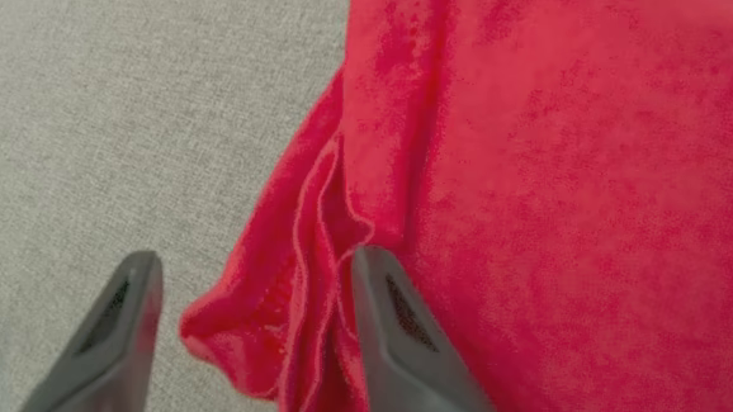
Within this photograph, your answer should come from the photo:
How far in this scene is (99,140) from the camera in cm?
23.7

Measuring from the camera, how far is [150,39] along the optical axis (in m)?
0.250

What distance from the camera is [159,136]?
0.221 meters

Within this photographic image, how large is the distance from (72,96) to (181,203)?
0.101 meters

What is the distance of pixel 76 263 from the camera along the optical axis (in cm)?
21.6

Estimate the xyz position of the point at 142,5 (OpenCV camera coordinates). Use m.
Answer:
(-0.098, -0.090, 0.266)

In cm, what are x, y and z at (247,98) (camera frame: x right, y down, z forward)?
(-4.0, -3.7, 20.9)

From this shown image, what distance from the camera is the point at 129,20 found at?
0.869 feet

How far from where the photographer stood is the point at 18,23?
1.060ft

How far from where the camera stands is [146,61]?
24.5cm

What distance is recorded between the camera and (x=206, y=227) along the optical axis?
0.193 meters

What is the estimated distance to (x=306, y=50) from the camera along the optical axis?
206 mm

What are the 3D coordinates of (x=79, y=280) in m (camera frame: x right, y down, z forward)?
(-0.103, 0.027, 0.212)
